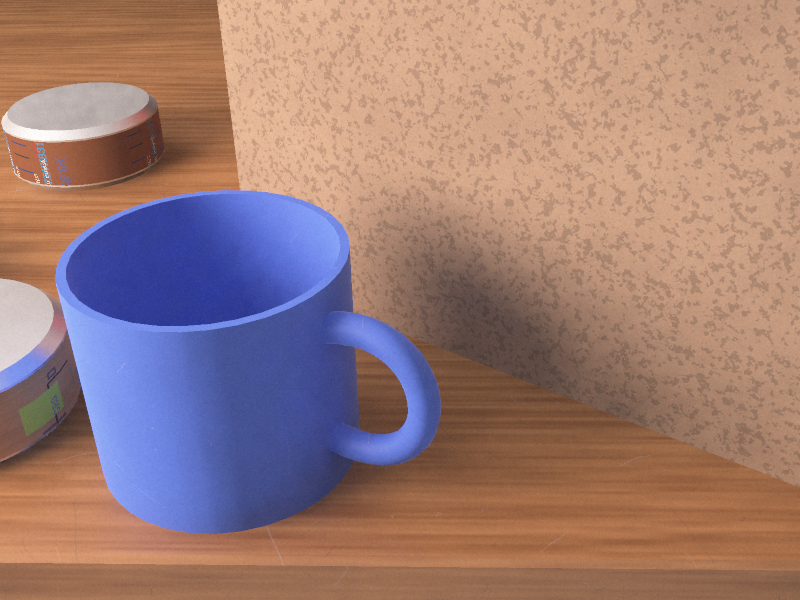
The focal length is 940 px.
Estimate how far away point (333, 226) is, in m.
0.308
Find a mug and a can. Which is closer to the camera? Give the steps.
Mug: pixel (233, 384), depth: about 26.8 cm
Can: pixel (83, 136), depth: about 49.8 cm
Comparison: 26.8 < 49.8
Closer to the camera: mug
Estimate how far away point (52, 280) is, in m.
0.434
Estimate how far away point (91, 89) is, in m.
0.552
